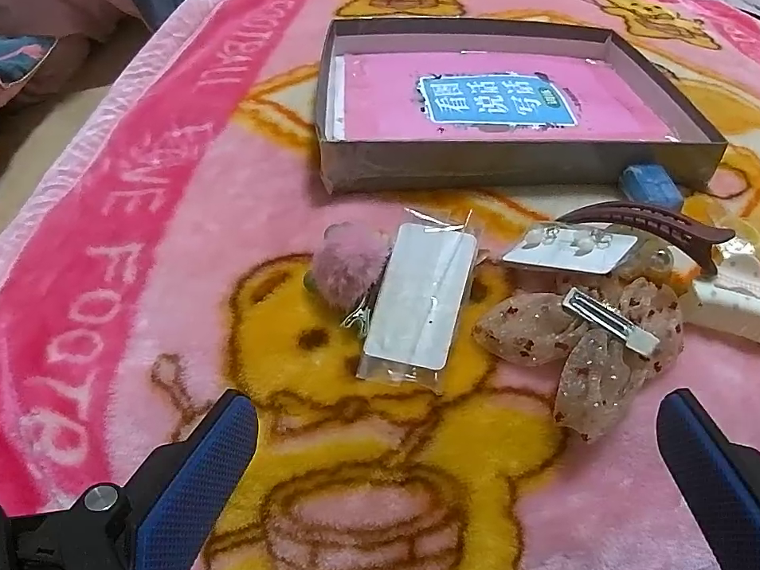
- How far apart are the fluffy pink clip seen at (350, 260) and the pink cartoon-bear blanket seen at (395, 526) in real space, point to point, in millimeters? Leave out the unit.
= 122
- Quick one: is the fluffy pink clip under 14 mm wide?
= No
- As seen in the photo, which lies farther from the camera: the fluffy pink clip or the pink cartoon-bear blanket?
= fluffy pink clip
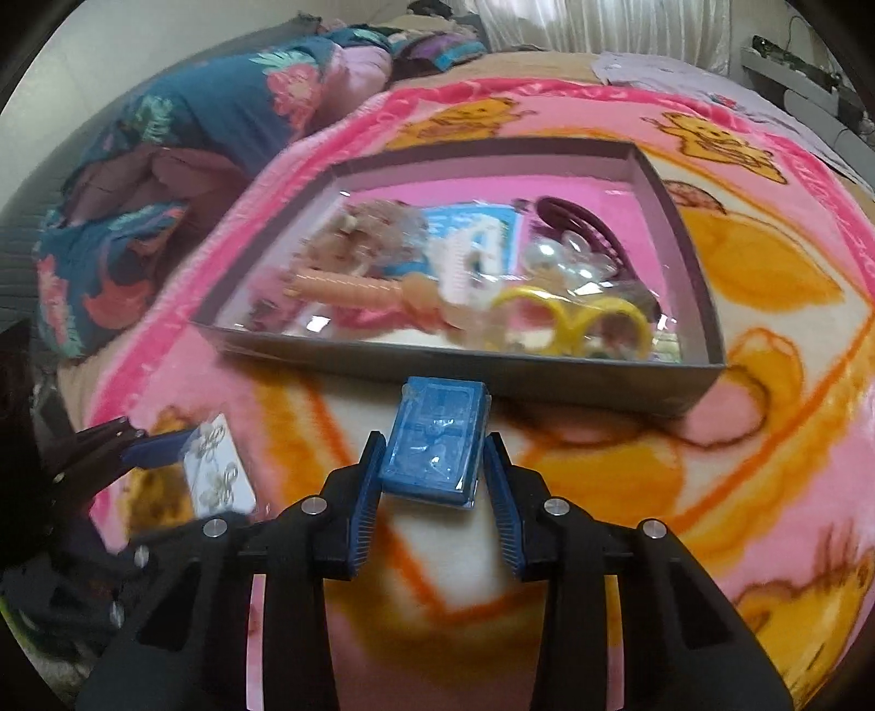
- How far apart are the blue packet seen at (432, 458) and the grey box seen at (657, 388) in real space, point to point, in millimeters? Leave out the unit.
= 88
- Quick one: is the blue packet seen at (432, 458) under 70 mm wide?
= Yes
